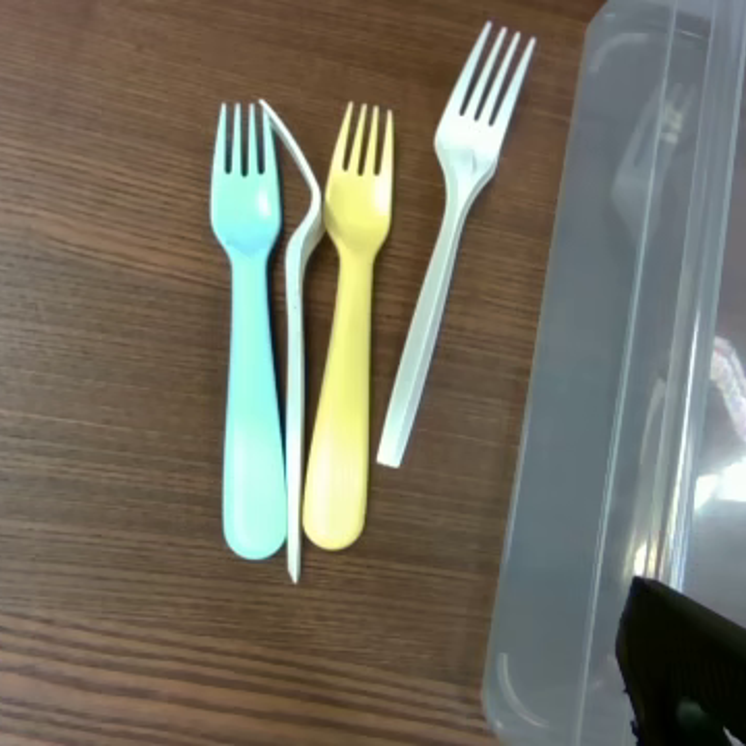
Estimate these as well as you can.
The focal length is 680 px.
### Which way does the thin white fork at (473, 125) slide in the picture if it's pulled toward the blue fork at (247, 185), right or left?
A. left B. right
A.

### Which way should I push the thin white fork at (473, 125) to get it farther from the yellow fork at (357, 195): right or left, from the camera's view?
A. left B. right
B.

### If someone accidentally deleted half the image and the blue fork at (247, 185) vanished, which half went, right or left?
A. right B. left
B.

